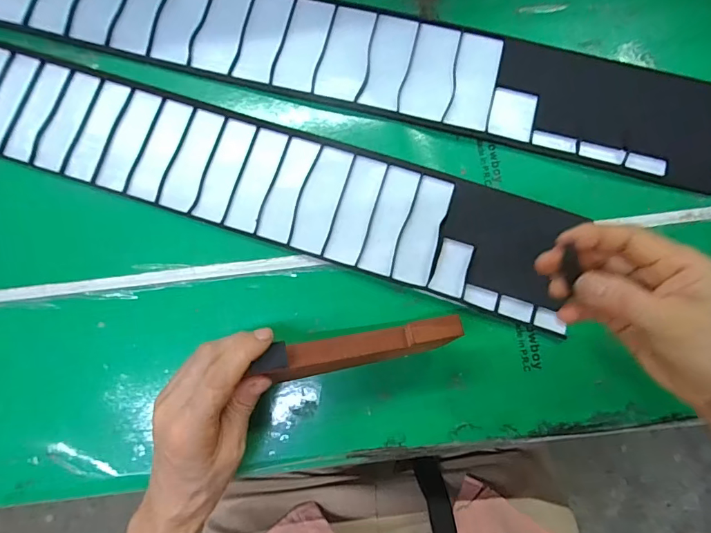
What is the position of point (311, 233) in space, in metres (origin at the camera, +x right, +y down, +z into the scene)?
(-0.036, -0.026, 0.353)

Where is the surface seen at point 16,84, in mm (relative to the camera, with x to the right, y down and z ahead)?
(-293, -157, 370)

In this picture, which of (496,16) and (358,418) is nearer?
(358,418)

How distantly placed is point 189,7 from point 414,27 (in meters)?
0.20

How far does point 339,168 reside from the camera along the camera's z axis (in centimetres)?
36.4

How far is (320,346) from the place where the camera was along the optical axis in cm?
28.6

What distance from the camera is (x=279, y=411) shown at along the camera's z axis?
0.33m

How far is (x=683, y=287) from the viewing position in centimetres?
24.7

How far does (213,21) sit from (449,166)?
243 mm

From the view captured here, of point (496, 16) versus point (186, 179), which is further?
point (496, 16)

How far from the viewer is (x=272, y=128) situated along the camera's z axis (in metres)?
0.37

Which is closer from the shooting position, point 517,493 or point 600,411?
point 600,411

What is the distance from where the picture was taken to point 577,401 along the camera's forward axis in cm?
34.6

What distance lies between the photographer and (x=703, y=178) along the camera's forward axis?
0.38 metres

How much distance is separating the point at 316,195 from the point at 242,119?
9.2cm

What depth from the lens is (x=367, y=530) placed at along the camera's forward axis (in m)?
0.39

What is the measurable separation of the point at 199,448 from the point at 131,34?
35.1 cm

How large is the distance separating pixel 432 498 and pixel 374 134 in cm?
31.5

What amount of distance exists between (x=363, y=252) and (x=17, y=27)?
358 millimetres

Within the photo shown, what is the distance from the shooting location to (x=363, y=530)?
1.277ft

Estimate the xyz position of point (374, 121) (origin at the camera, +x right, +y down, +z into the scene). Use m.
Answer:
(0.015, -0.122, 0.374)
